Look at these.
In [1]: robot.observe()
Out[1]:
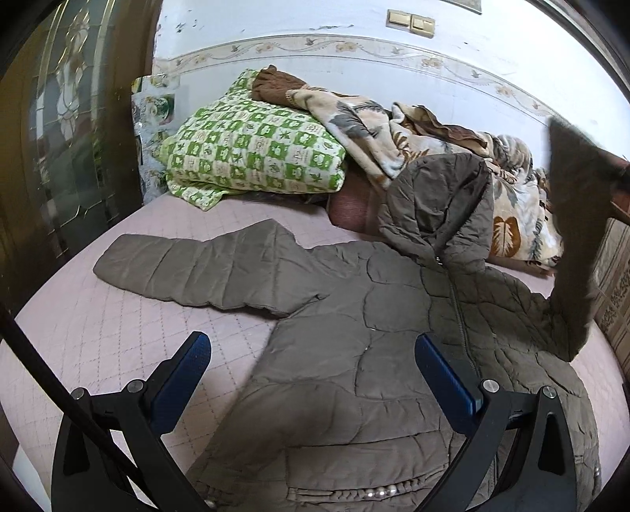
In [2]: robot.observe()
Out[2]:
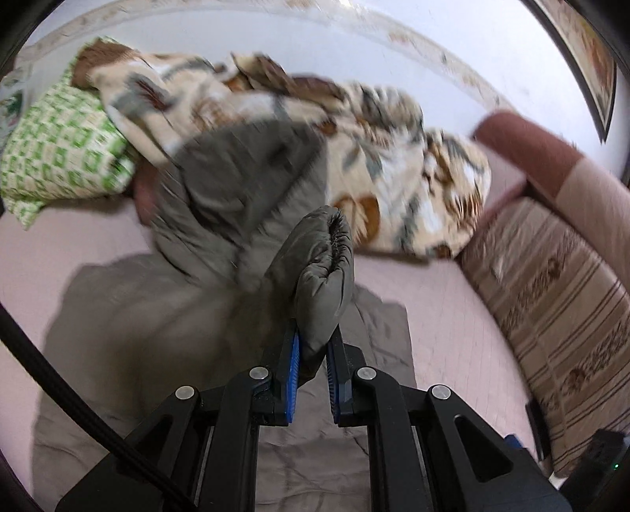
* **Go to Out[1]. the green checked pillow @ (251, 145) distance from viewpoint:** 484 mm
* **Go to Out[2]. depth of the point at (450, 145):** 571 mm
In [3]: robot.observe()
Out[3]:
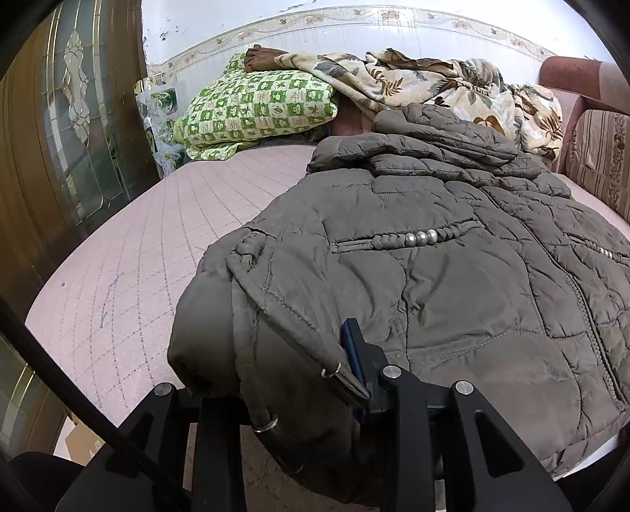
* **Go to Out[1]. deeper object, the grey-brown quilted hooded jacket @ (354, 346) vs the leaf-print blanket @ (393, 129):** The leaf-print blanket
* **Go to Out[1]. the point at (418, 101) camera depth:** 635 mm
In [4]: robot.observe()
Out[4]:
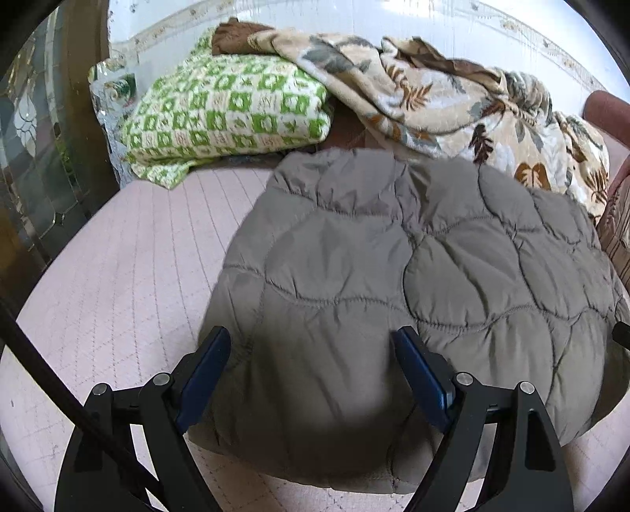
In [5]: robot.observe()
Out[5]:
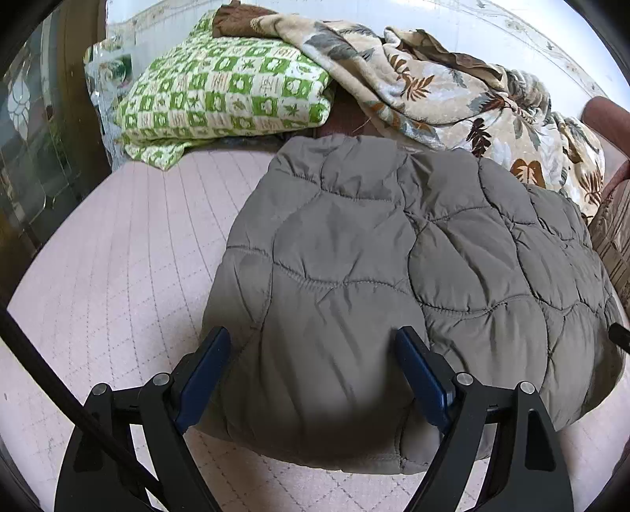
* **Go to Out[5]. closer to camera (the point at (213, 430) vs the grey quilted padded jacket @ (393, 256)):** The point at (213, 430)
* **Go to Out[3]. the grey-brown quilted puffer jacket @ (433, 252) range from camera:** 156 mm
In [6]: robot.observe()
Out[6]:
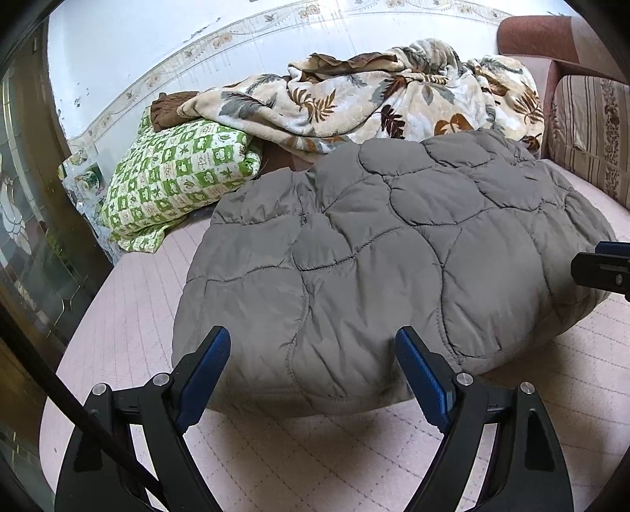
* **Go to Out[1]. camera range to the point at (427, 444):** 154 mm
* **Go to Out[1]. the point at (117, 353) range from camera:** 214 mm
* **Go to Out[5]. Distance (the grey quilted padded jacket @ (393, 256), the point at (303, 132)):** 416 mm
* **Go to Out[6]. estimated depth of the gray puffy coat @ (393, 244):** 163 mm
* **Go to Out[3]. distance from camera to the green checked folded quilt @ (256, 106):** 541 mm
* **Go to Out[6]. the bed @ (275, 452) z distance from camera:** 154 mm
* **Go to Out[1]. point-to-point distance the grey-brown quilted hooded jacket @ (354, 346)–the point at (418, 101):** 811 mm
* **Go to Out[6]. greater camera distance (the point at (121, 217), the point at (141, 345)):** The point at (121, 217)
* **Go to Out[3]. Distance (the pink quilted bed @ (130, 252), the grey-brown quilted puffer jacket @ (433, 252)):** 353 mm
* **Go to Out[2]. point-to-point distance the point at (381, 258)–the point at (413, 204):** 146 mm
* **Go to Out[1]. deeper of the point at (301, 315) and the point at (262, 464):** The point at (301, 315)
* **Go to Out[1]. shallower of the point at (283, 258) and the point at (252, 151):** The point at (283, 258)
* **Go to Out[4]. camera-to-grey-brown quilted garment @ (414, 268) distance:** 149 mm
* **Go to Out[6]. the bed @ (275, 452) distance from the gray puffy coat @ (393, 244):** 191 mm
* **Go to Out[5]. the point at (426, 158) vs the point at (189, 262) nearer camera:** The point at (426, 158)
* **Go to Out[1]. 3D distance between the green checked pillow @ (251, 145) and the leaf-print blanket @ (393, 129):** 363 mm
